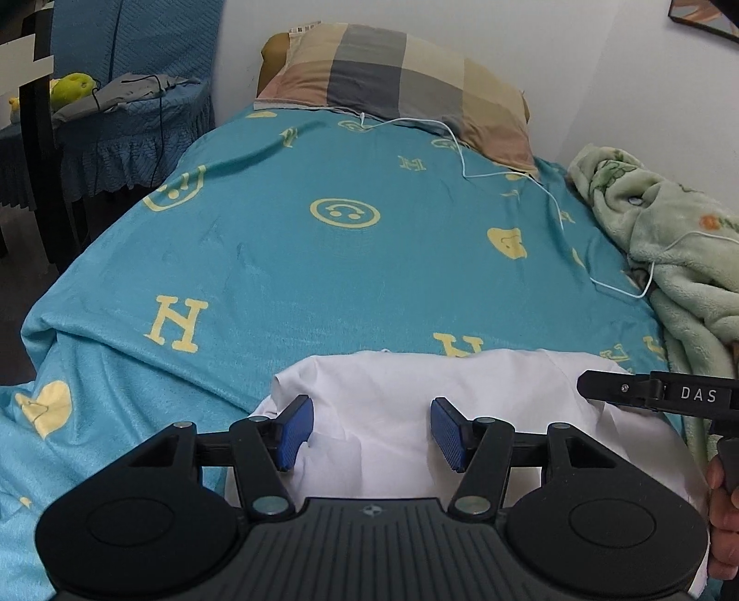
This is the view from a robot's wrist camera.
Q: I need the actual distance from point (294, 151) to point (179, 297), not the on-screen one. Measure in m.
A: Around 0.318 m
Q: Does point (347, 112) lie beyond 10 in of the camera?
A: Yes
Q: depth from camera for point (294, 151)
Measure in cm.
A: Around 44.3 cm
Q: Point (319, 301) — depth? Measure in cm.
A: Around 25.2 cm
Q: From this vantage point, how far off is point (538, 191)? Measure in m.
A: Around 0.652 m
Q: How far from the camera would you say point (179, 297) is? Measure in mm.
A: Around 221 mm
